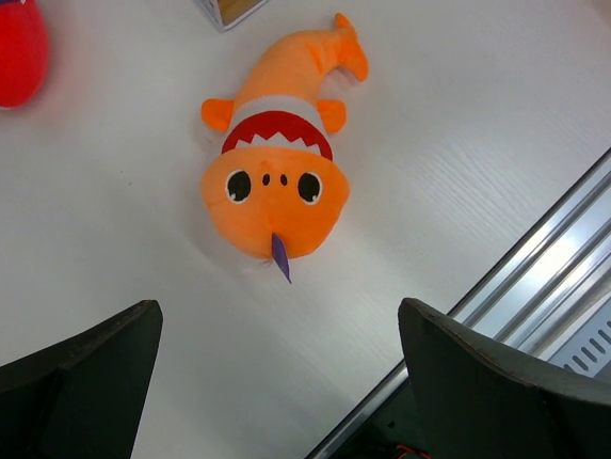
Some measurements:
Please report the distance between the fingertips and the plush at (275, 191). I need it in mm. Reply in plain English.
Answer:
The Euclidean distance from the gripper fingertips to the plush at (275, 191) is 162 millimetres.
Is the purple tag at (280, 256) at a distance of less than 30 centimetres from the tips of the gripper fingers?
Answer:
Yes.
